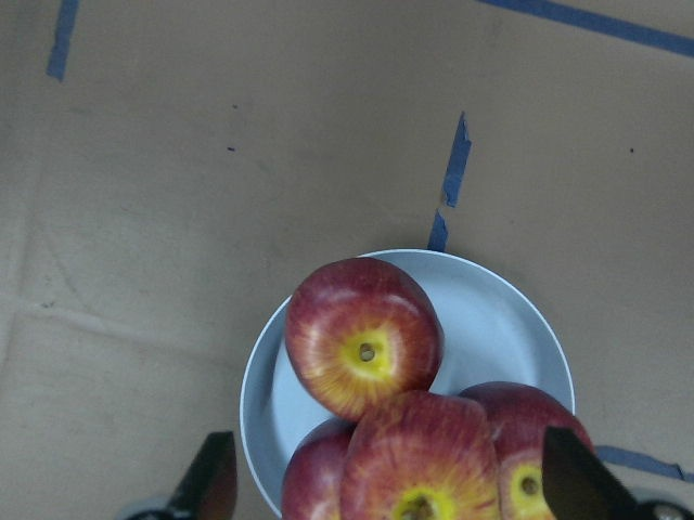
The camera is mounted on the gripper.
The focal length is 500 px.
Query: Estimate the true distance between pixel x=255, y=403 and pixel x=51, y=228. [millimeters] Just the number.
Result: 157
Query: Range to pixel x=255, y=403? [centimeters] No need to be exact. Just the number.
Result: 28
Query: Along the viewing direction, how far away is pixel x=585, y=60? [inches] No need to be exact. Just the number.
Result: 11
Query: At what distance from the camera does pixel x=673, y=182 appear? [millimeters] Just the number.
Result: 285
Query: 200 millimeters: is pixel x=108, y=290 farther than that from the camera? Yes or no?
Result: yes
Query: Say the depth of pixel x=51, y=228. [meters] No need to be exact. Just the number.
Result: 0.29
